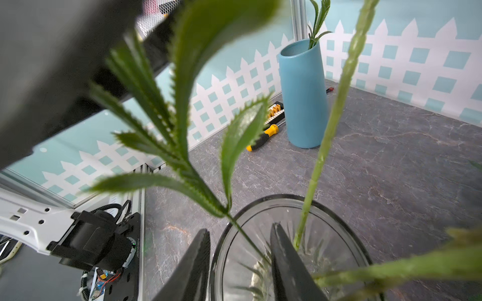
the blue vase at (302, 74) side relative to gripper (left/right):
Right.
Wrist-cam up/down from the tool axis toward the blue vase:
Up.
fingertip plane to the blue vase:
27.7 centimetres.
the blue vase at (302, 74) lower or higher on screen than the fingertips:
Higher.
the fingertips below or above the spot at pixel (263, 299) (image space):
Above.
